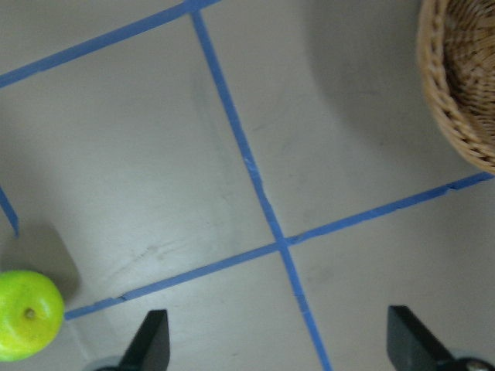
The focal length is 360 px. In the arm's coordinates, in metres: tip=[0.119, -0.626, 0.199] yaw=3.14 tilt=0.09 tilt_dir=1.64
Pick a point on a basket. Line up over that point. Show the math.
Basket: at (456, 35)
Where the gripper would land: (260, 203)
Error right in the image ≈ 0.171 m
Error up in the image ≈ 0.149 m
Image right, in the arm's axes = (cos(yaw), sin(yaw)) = (cos(3.14), sin(3.14)) = (-1.000, 0.002)
Image up, in the arm's axes = (-sin(yaw), cos(yaw)) = (-0.002, -1.000)
Move = error right * image right + error up * image up = 0.171 * (-1.000, 0.002) + 0.149 * (-0.002, -1.000) = (-0.171, -0.149) m
Target = tip + move = (0.119, -0.626) + (-0.171, -0.149) = (-0.052, -0.775) m
Length of the move = sqrt((-0.171)^2 + (-0.149)^2) = 0.227 m
Lined up already (within 0.02 m)? 0.227 >= 0.02, so no
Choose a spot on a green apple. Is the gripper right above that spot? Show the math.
Green apple: at (32, 303)
Where the gripper would land: (260, 203)
Error right in the image ≈ -0.212 m
Error up in the image ≈ -0.078 m
Image right, in the arm's axes = (cos(yaw), sin(yaw)) = (cos(3.14), sin(3.14)) = (-1.000, 0.002)
Image up, in the arm's axes = (-sin(yaw), cos(yaw)) = (-0.002, -1.000)
Move = error right * image right + error up * image up = -0.212 * (-1.000, 0.002) + (-0.078) * (-0.002, -1.000) = (0.212, 0.078) m
Target = tip + move = (0.119, -0.626) + (0.212, 0.078) = (0.331, -0.548) m
Length of the move = sqrt(0.212^2 + 0.078^2) = 0.226 m
Lined up (within 0.02 m)? 0.226 >= 0.02, so no
